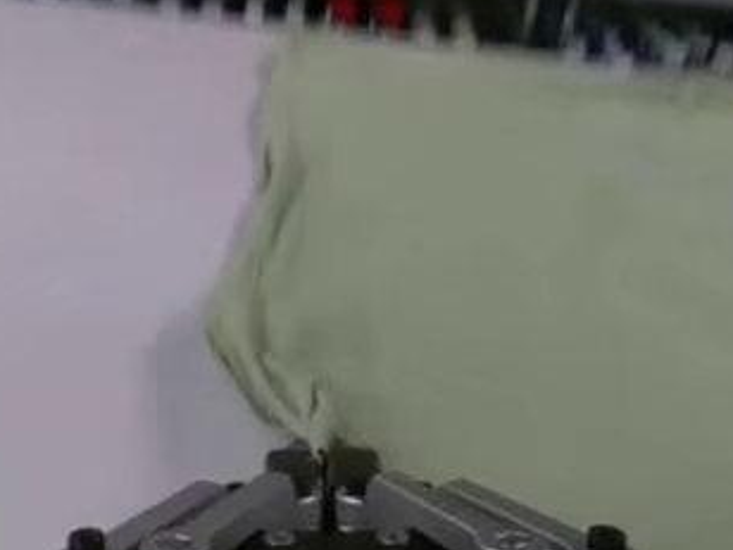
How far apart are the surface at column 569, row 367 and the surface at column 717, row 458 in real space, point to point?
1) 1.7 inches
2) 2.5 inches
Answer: 2)
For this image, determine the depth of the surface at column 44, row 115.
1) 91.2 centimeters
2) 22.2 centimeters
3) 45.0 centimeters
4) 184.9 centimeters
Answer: 3)
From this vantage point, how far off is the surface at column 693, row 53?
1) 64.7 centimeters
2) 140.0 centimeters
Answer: 2)
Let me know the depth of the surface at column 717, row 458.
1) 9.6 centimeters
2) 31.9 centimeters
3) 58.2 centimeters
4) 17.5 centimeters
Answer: 2)
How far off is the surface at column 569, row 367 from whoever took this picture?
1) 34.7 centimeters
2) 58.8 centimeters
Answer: 1)
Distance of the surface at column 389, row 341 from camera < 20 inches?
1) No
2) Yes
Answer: 2)
